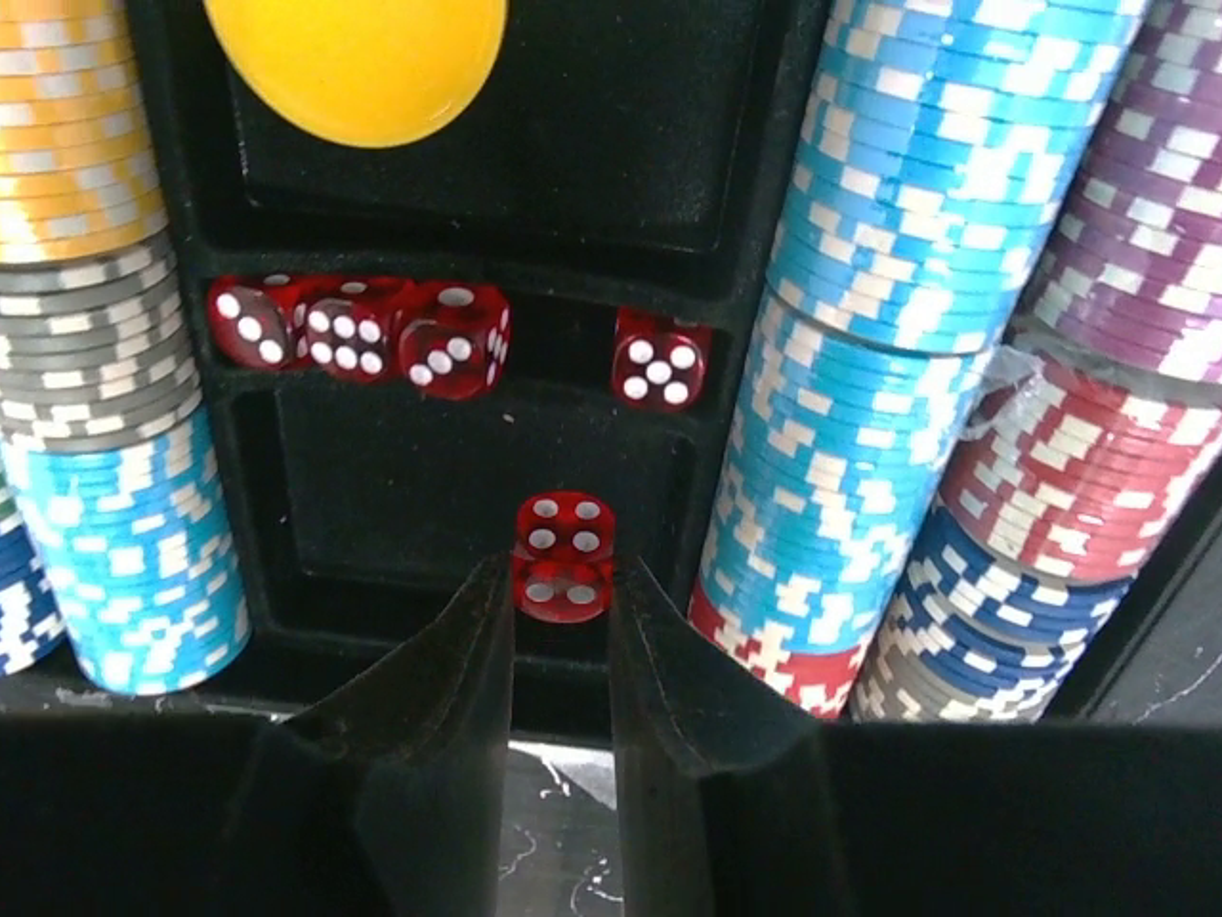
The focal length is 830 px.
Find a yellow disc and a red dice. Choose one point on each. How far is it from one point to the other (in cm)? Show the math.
Yellow disc: at (371, 67), depth ≈ 13.8 cm
Red dice: at (663, 344), depth ≈ 15.0 cm
Gap in the image plane ≈ 6.7 cm
Depth gap = 15.0 - 13.8 = 1.2 cm
Distance = √(gap in the image plane² + depth gap²) = √(6.7² + 1.2²) = 6.8 cm
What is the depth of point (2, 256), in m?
0.125
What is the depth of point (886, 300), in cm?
12.2
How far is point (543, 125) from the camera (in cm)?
14.7
